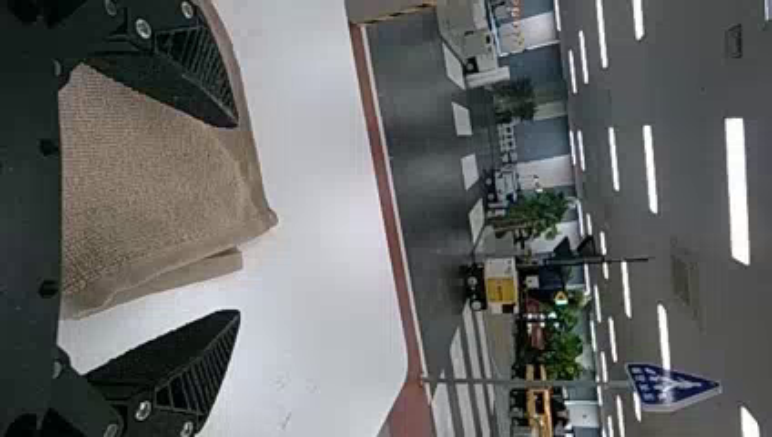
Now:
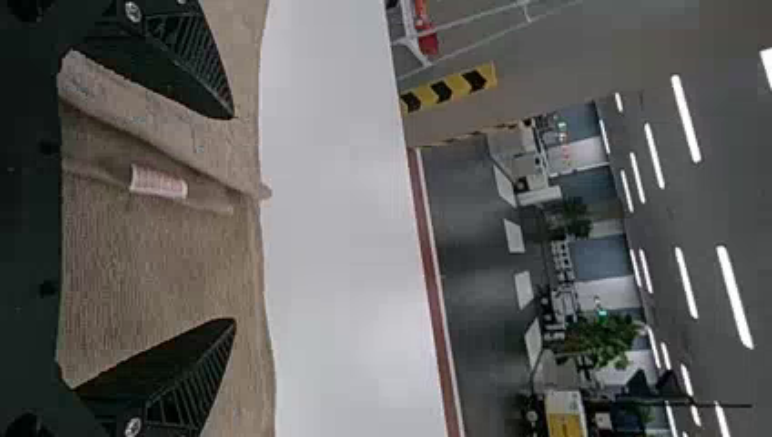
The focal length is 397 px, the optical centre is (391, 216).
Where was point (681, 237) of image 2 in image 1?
[616, 118]
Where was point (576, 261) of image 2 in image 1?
[519, 143]
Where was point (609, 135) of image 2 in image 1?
[561, 10]
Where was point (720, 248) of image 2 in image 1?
[646, 127]
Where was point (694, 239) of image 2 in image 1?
[626, 119]
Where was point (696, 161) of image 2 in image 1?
[639, 38]
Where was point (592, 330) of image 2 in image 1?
[529, 206]
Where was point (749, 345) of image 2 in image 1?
[655, 211]
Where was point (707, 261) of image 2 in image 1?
[634, 140]
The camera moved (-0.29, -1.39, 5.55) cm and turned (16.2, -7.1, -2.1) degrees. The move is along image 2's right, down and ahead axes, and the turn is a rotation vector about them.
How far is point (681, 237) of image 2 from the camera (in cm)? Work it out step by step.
Same point in image 1: (616, 118)
Lens distortion: small
Without the rotation = (616, 118) rotated by (-16.2, 7.1, 2.1) degrees = (681, 239)
Parallax in y = 239 - 237 = 2 px, too small to triangulate
Estimated depth ~ 687.7 cm
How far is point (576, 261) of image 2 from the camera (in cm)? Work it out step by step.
Same point in image 1: (519, 143)
Lens distortion: small
Without the rotation = (519, 143) rotated by (-16.2, 7.1, 2.1) degrees = (575, 261)
Parallax in x = 575 - 576 = -1 px, too small to triangulate
Estimated depth ~ 1291.2 cm
